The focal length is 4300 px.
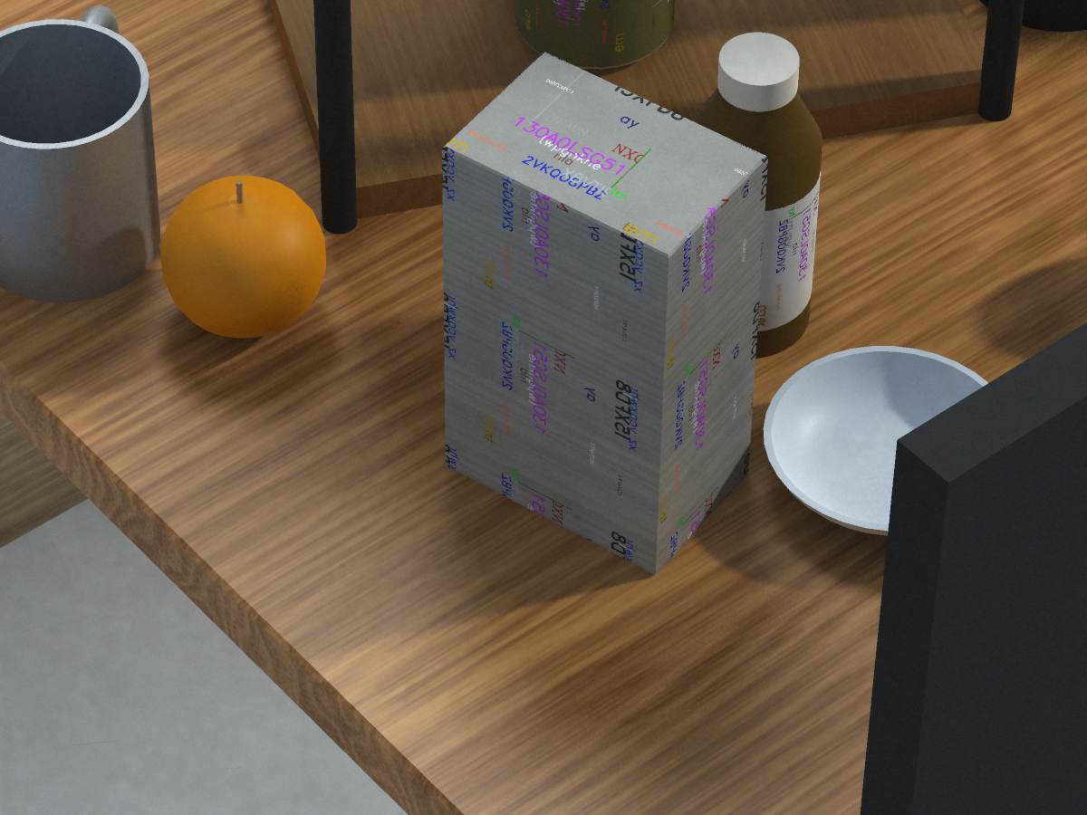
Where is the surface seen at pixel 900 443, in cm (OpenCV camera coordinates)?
(9.5, 1.0, 114.4)

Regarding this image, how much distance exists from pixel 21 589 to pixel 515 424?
1068 millimetres

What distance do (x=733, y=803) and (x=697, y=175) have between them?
22.3cm

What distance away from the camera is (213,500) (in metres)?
1.625

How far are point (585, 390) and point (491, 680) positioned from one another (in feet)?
0.364

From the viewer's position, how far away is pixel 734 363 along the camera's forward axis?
5.167 ft

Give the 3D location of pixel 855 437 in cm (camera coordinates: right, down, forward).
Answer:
(11.9, 1.2, 164.5)

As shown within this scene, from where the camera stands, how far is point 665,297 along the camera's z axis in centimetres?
149.6

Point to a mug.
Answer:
(81, 187)

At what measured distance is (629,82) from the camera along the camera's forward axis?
5.791 feet

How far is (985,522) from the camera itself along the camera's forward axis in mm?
1160

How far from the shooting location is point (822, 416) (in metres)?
1.648

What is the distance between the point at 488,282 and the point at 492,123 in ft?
0.200

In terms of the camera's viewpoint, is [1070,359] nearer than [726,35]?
Yes

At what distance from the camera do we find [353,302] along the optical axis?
66.91 inches

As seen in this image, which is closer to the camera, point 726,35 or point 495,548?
point 495,548

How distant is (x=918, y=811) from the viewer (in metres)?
1.237

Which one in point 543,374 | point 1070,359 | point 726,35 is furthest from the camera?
point 726,35
